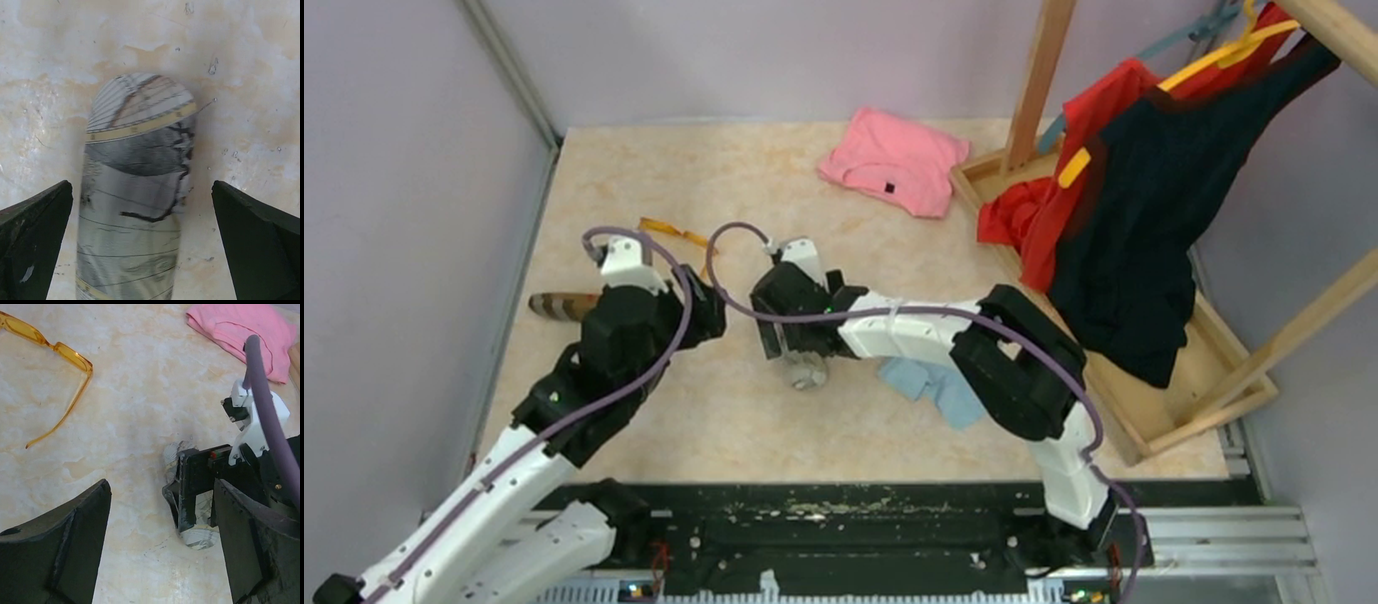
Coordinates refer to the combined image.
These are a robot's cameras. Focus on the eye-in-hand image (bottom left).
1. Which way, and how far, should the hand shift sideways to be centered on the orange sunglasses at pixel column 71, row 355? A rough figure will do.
14 cm to the left.
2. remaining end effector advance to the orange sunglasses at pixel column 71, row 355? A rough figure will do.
Approximately 26 cm.
